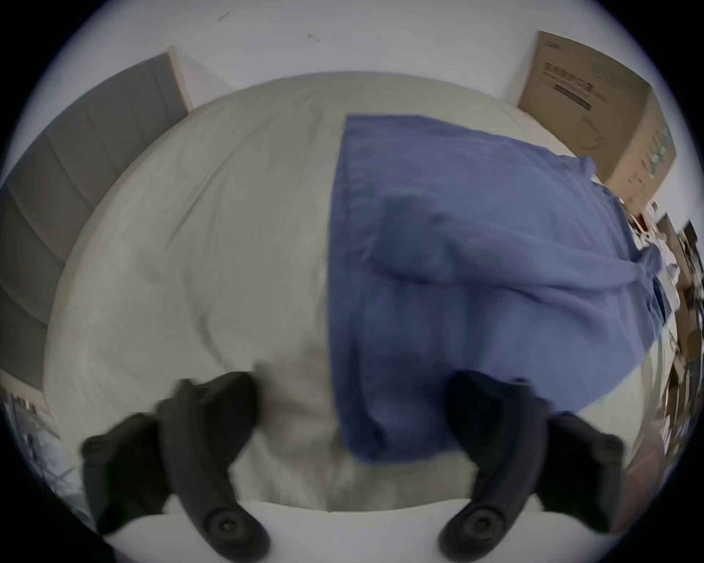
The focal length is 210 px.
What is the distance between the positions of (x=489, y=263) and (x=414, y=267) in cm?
5.2

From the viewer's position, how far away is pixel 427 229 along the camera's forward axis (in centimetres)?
14.0

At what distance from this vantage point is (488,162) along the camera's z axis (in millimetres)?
168

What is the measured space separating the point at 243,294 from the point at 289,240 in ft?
0.138

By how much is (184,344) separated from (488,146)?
35.7cm

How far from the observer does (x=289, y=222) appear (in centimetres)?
12.8

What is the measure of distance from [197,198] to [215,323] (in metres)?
0.133

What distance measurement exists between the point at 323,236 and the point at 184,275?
0.334 ft

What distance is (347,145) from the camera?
0.171 meters

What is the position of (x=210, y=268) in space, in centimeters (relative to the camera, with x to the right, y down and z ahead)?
(-9.3, -0.9, 11.6)

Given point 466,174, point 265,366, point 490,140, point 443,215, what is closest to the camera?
point 265,366

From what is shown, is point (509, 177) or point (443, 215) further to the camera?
point (509, 177)

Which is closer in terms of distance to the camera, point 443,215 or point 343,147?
point 443,215

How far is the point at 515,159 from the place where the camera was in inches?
7.18

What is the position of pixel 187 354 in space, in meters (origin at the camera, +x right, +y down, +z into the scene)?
(-0.096, 0.042, 0.092)

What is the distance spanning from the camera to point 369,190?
0.142 metres

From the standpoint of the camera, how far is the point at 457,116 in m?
0.240

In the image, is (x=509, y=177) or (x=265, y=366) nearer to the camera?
(x=265, y=366)

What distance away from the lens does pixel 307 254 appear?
118 millimetres

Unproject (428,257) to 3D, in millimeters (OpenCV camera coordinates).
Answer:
(57, -18, 147)

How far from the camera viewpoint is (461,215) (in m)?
0.125

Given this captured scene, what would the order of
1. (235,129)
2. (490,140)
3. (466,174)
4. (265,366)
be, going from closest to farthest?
1. (265,366)
2. (466,174)
3. (490,140)
4. (235,129)

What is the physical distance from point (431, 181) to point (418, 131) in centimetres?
11.1
